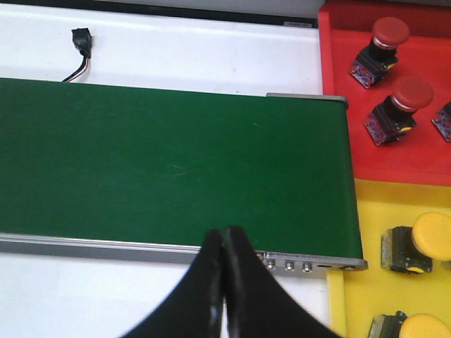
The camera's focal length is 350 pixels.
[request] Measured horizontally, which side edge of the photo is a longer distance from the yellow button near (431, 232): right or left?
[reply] left
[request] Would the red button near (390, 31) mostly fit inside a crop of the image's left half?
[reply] no
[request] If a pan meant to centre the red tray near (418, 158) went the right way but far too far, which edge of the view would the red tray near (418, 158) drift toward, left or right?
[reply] left
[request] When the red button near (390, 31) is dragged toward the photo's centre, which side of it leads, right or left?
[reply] left
